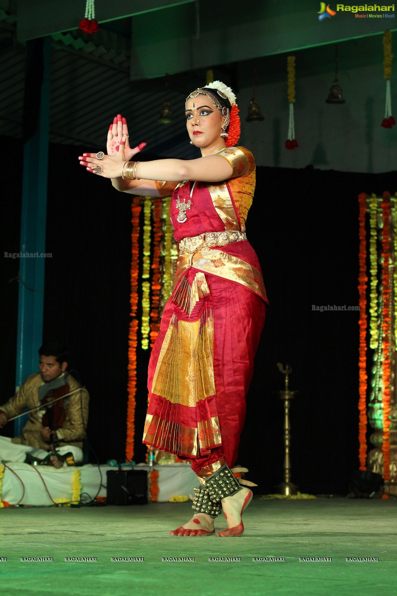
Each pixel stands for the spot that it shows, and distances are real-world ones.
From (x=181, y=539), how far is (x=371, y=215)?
7.84 metres

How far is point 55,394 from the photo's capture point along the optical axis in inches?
385

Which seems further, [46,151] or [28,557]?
[46,151]

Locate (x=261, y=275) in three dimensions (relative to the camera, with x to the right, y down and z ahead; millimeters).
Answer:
(222, -80, 5064)

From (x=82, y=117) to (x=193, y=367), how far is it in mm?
9206

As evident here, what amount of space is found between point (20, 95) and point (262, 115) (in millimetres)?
2326

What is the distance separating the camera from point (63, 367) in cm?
1003

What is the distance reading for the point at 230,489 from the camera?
4.62 m

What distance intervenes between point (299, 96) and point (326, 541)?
9.90 meters

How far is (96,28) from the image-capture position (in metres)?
8.03

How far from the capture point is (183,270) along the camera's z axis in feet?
16.6

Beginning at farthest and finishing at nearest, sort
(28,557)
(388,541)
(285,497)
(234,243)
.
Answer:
(285,497) → (234,243) → (388,541) → (28,557)

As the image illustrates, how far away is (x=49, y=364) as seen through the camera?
32.3 feet

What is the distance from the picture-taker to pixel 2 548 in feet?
11.8

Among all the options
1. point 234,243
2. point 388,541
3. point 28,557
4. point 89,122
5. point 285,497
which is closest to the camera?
point 28,557

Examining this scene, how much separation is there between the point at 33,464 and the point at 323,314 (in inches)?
155

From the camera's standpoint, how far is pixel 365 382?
1172cm

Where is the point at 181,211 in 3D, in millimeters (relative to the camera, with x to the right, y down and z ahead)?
(-58, -303, 5017)

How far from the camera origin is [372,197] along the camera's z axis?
1171cm

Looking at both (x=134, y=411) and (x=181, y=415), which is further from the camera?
(x=134, y=411)

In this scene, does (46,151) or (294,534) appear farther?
(46,151)

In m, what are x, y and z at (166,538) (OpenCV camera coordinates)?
(-0.09, 0.71, 4.25)

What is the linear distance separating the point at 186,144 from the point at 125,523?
346 inches
